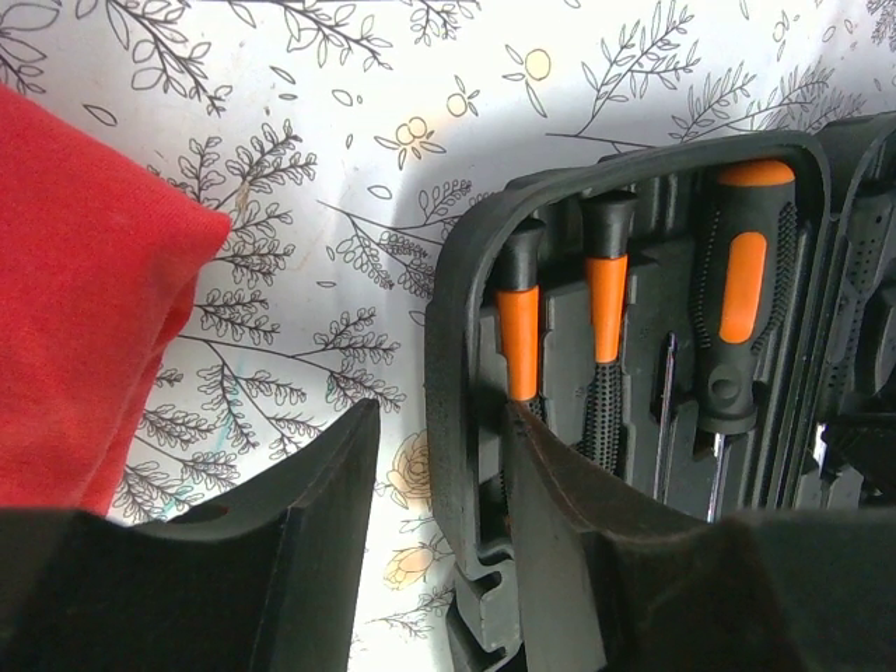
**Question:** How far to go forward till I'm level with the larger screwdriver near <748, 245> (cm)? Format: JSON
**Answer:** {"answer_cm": 4.9}

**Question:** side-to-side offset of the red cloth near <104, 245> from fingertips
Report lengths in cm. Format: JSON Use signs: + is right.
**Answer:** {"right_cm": -5.5}

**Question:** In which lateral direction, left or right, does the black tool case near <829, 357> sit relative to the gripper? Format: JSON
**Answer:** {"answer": "right"}

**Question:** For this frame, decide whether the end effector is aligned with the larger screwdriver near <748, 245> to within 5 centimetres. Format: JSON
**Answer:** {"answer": false}

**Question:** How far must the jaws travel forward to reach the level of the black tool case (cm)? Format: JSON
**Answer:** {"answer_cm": 5.6}

